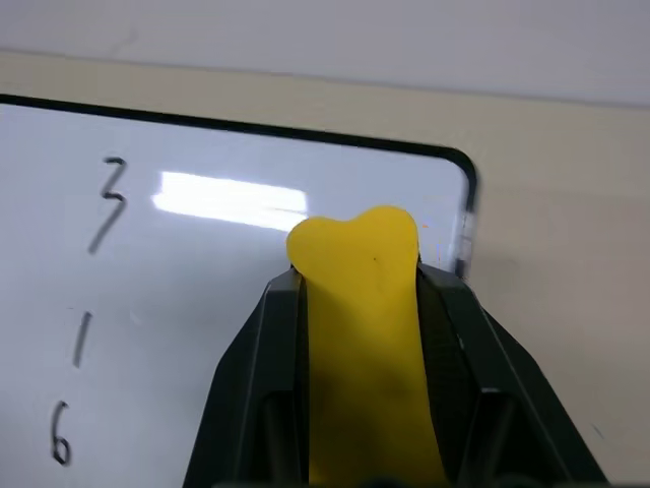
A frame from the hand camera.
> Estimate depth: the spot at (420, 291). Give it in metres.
0.09
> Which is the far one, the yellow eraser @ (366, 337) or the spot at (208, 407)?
yellow eraser @ (366, 337)
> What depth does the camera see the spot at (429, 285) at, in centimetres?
9
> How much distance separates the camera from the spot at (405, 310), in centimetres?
9
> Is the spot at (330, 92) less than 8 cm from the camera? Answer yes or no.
No
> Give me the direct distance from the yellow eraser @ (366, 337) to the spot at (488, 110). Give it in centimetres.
12
